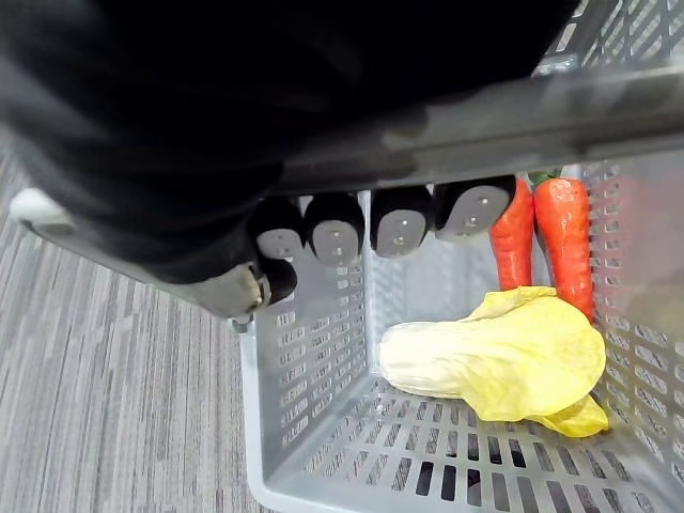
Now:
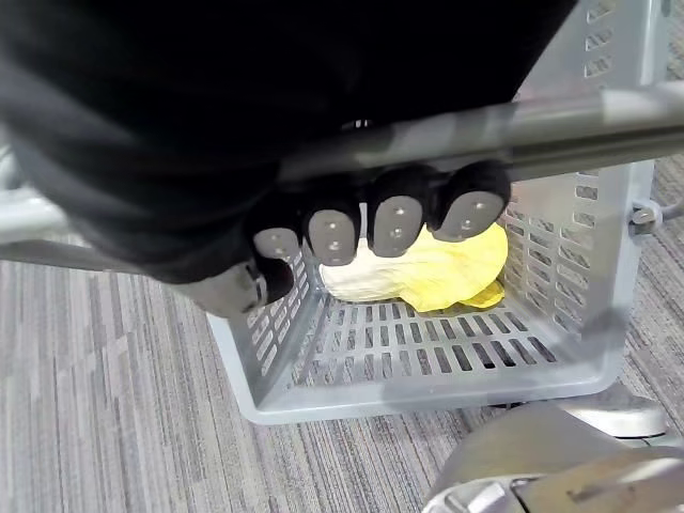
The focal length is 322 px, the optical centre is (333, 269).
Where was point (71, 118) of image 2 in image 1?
on the gripper
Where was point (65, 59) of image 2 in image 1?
on the gripper
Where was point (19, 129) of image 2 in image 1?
on the gripper
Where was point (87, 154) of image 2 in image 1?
on the gripper
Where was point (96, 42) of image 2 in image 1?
on the gripper
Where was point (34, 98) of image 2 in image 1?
on the gripper
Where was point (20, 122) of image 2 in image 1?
on the gripper
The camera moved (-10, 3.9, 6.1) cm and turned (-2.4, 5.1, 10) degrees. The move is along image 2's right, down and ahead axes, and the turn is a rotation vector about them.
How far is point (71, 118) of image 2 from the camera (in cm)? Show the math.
In image 1: it moves with the camera, so can't triangulate
Estimated depth ≈ 4.6 cm
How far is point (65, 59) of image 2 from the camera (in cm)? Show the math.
In image 1: it moves with the camera, so can't triangulate
Estimated depth ≈ 4.1 cm
